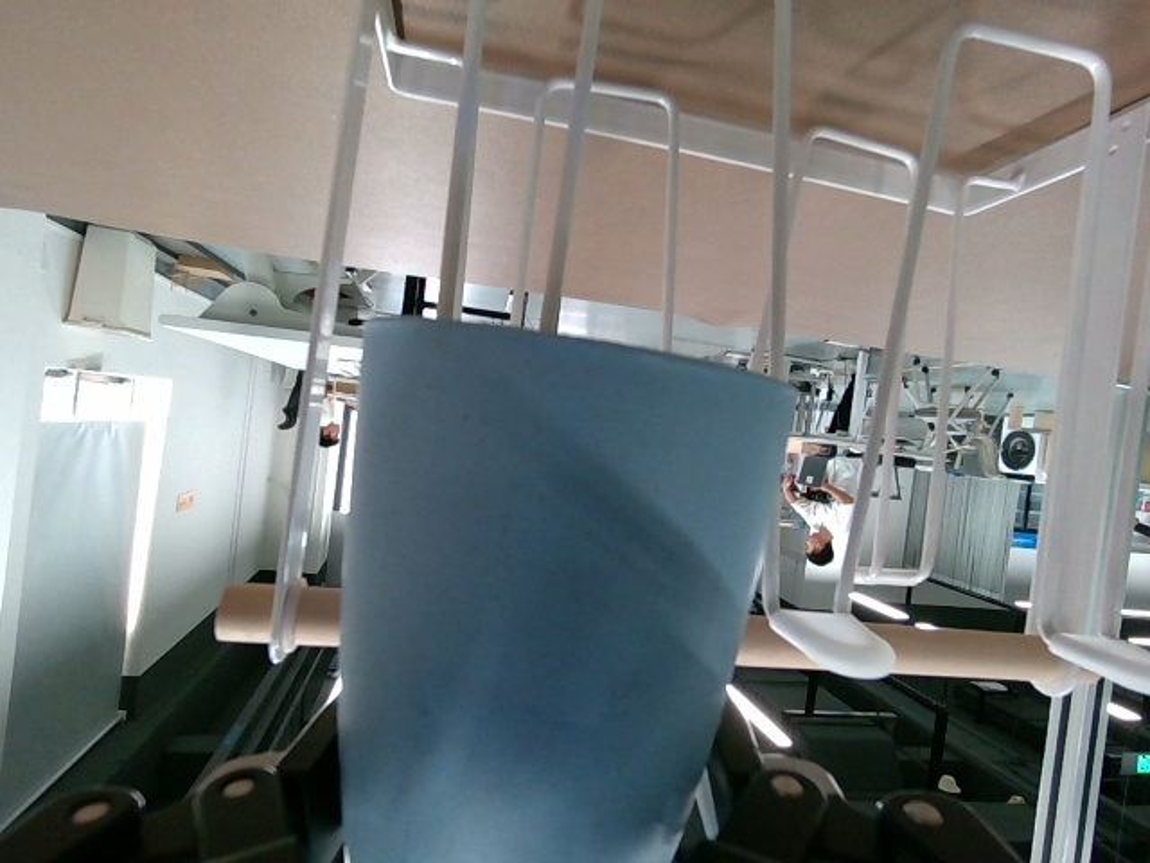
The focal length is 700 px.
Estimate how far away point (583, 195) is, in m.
0.339
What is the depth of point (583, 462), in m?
0.093
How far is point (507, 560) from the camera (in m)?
0.095
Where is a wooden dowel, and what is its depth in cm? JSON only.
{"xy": [908, 653], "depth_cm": 19.5}
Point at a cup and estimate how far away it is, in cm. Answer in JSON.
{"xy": [541, 613], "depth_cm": 9.7}
